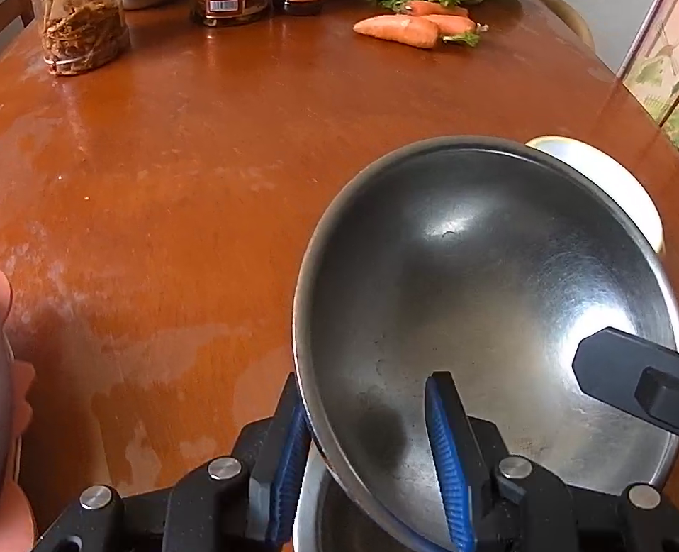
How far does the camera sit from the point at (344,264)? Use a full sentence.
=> In camera coordinates, the point at (344,264) has a depth of 0.120 metres.
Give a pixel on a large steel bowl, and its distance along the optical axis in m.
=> (484,274), 0.135 metres
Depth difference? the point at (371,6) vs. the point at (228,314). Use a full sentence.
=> The distance from the camera to the point at (371,6) minus the distance to the point at (228,314) comes out to 0.247 metres.
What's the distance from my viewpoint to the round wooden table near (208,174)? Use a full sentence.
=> The distance from the camera to the round wooden table near (208,174) is 0.281 metres.
